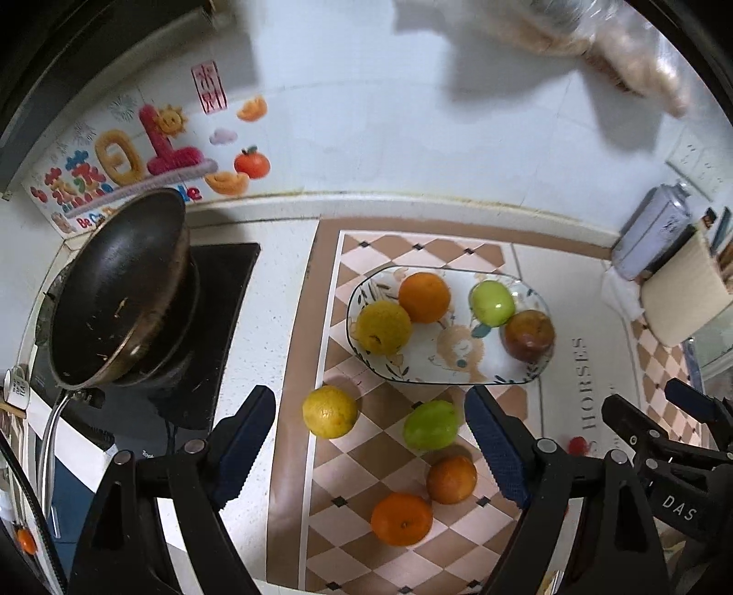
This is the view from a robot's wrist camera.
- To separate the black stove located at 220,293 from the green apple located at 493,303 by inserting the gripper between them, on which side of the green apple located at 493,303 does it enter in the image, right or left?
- Left
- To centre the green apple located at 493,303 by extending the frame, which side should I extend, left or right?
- Right
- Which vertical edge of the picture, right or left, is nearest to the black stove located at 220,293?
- Left
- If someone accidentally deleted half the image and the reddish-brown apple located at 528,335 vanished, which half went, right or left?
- Right
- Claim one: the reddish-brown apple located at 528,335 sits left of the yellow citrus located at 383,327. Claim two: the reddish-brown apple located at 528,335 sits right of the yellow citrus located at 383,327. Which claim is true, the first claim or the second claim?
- The second claim
